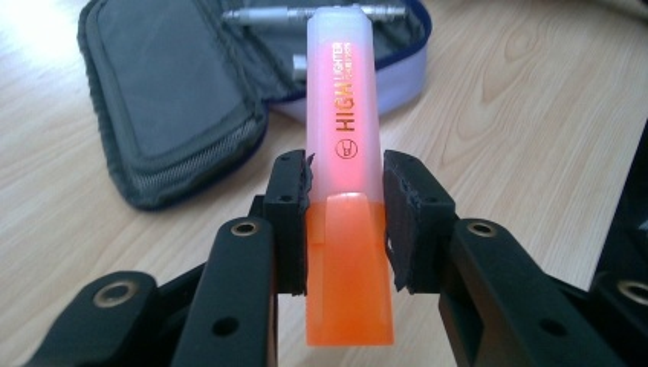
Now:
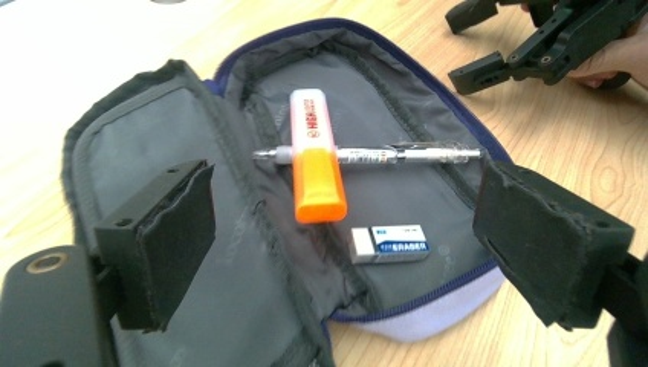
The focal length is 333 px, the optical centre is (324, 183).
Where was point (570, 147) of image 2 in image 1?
[494, 20]
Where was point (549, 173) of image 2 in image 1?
[471, 37]
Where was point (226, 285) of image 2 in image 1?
[193, 81]
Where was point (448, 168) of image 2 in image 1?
[380, 27]
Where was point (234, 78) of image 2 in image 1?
out of view
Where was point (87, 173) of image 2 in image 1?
[96, 27]
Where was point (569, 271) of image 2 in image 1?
on the gripper
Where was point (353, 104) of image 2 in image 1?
out of view
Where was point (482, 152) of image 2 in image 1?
[406, 10]
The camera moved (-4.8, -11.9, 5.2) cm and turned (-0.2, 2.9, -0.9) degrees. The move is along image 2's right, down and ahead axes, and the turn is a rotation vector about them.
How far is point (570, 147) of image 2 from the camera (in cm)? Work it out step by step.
Same point in image 1: (494, 20)
Lens distortion: small
Corrected for the turn = (494, 20) rotated by (0.2, -2.9, 0.9) degrees = (476, 25)
Disparity in y = 25 - 147 = -122 px
Pixels from centre = 25 - 183 = -158 px
Depth = (focal length * move down - pixels from centre * move ahead) / disparity = (333 * (-11.9) - (-158) * 5.2) / (-122) = (-3962.7 - (-821.6)) / (-122) = -3141.1 / (-122) = 25.7 cm
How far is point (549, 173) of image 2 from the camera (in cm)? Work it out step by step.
Same point in image 1: (471, 37)
Lens distortion: small
Corrected for the turn = (471, 37) rotated by (0.2, -2.9, 0.9) degrees = (454, 41)
Disparity in y = 41 - 173 = -132 px
Pixels from centre = 41 - 183 = -142 px
Depth = (focal length * move down - pixels from centre * move ahead) / disparity = (333 * (-11.9) - (-142) * 5.2) / (-132) = (-3962.7 - (-738.4)) / (-132) = -3224.3 / (-132) = 24.4 cm
